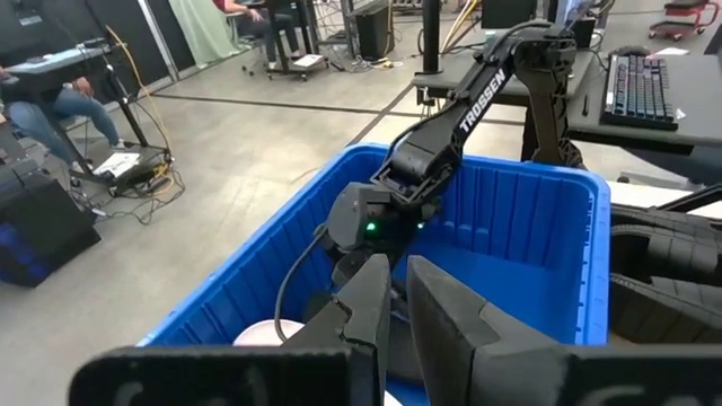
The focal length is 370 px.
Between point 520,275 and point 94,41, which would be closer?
point 520,275

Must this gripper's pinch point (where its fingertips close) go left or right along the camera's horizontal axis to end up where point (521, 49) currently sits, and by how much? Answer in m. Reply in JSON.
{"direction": "right", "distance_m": 0.191}

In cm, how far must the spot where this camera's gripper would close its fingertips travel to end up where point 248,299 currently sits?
44.2

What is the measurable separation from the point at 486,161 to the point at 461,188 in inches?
2.69

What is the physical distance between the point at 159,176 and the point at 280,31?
2.568 meters

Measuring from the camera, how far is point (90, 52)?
2.561 metres

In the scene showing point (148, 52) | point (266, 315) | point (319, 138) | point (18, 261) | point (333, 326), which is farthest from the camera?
point (148, 52)

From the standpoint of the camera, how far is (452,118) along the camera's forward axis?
1.481 ft

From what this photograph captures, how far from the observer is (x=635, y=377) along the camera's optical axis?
35mm

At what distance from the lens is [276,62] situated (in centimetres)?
478.4

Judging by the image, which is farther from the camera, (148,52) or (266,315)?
(148,52)

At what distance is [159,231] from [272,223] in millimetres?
2262

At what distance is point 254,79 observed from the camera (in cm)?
478.1

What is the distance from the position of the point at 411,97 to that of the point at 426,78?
2.612 m

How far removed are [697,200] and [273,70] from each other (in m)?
4.741

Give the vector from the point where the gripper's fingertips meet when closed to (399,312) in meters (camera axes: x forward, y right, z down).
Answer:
(0.404, 0.040, 0.131)

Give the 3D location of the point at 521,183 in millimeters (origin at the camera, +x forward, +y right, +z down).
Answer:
(585, 253, -37)

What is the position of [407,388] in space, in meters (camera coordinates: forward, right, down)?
(0.472, 0.057, 0.237)

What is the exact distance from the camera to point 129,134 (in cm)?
362.0

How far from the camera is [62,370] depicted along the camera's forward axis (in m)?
1.672

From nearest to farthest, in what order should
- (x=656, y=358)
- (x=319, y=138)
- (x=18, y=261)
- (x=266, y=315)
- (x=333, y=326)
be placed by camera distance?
(x=656, y=358) → (x=333, y=326) → (x=266, y=315) → (x=18, y=261) → (x=319, y=138)

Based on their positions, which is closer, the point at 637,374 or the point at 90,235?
the point at 637,374

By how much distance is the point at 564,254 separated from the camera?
590 millimetres

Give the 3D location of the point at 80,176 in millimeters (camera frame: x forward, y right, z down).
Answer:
(2986, -2339, -246)

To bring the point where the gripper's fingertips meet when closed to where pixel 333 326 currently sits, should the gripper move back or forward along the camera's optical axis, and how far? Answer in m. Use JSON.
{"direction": "back", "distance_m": 0.046}

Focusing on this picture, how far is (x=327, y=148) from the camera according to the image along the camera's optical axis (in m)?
3.042

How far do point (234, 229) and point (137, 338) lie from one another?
81.5cm
